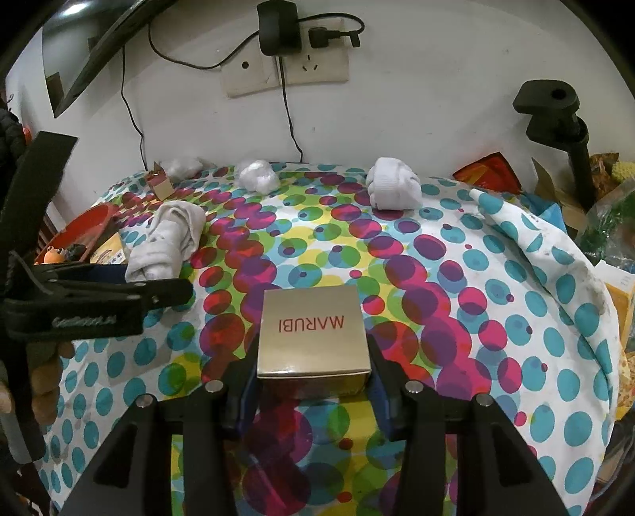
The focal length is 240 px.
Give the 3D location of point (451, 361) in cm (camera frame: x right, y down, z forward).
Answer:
(7.9, 5.0, 11.8)

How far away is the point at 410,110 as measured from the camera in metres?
0.217

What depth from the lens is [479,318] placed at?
132 mm

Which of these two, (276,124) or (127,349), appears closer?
(127,349)

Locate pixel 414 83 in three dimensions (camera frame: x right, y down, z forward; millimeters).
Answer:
(111, -210, 191)

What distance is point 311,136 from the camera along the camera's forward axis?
0.936 ft

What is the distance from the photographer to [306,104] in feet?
0.828

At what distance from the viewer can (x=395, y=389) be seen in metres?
0.076

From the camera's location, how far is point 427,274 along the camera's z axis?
6.41 inches

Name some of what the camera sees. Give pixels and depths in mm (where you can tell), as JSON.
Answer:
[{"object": "gold MARUBI box", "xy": [312, 329], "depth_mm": 97}, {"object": "small white sock ball", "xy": [392, 188], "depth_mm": 189}, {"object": "black clamp stand", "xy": [556, 115]}, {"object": "orange toy", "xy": [54, 252]}, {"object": "crumpled clear plastic wad", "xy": [258, 176]}, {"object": "wall socket", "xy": [289, 66], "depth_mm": 211}]

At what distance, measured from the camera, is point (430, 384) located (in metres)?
0.112

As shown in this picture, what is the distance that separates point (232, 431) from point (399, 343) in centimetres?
10.4

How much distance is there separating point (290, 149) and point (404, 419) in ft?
1.101

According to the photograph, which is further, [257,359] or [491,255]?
[491,255]

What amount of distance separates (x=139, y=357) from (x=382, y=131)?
336 mm

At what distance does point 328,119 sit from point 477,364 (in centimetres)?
29.7

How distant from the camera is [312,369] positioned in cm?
8.6
